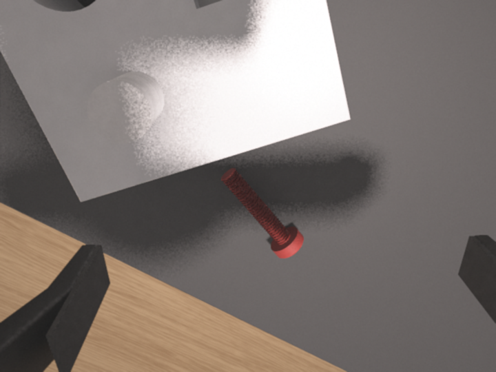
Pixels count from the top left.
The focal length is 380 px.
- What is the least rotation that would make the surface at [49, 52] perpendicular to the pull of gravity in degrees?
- 0 degrees
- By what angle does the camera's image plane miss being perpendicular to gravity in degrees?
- 23 degrees
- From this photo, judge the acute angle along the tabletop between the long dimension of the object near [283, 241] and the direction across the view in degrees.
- 52 degrees
